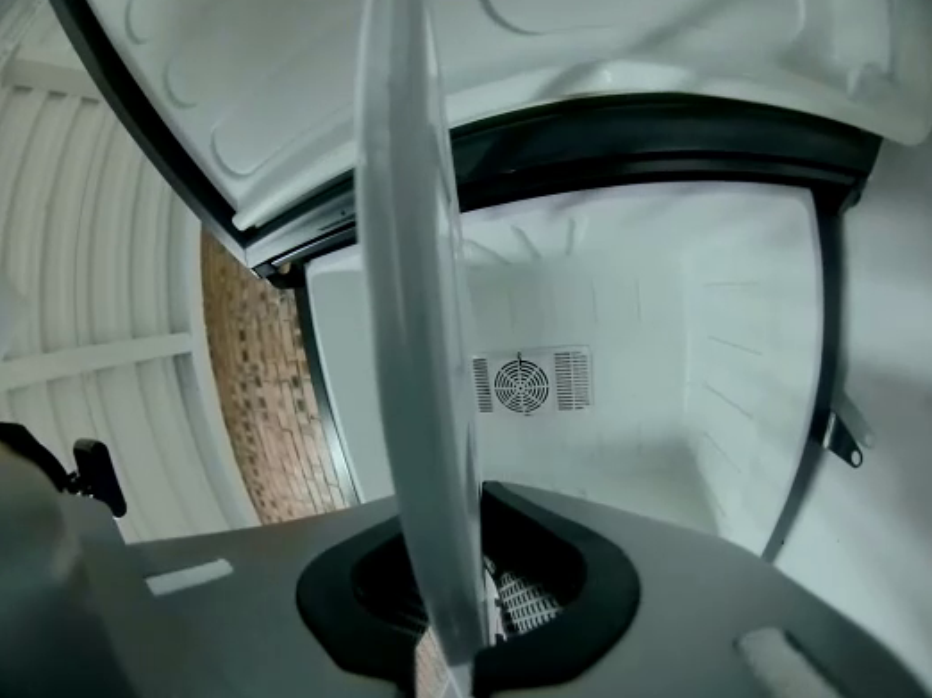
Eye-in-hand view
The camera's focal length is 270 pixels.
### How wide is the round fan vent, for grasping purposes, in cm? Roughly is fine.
8 cm.

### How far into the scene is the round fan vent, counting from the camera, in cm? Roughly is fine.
40 cm.

